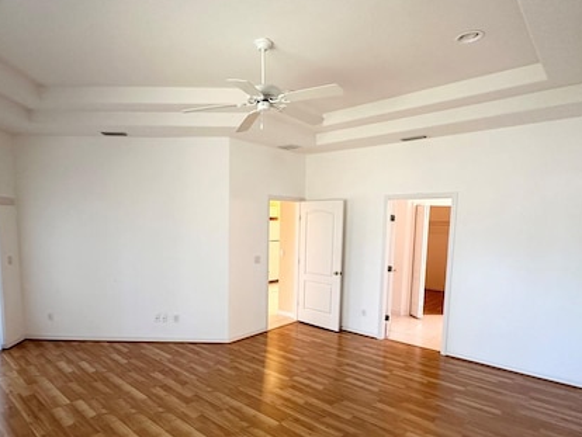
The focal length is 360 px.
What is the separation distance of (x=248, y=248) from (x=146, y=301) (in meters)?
1.63

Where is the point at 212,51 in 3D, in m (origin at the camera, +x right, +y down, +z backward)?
(-0.69, -1.40, -3.20)

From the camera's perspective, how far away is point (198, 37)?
2.97 m

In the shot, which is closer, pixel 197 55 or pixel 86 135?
pixel 197 55

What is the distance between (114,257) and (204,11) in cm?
342

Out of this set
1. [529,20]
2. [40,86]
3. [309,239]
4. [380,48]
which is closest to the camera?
[529,20]

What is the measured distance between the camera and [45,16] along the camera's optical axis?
2581 millimetres

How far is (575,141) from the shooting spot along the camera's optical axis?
4.19 meters

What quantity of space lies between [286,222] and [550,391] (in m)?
4.44

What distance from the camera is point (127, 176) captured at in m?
4.77

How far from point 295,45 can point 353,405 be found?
322 cm

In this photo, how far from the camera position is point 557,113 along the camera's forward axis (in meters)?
4.04

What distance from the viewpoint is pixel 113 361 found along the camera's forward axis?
399 cm

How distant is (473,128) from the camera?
462 cm

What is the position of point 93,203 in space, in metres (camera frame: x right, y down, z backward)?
(-2.72, -0.19, -4.69)

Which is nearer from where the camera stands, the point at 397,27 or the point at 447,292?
the point at 397,27

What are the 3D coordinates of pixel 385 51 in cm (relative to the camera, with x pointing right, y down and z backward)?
(75, -136, -330)

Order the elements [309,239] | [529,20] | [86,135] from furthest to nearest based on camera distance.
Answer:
1. [309,239]
2. [86,135]
3. [529,20]

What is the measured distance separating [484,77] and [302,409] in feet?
11.8

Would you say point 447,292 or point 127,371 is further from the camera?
point 447,292

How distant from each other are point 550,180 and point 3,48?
547 centimetres

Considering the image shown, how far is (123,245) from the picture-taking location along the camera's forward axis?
15.6 feet

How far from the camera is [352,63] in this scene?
3505 mm
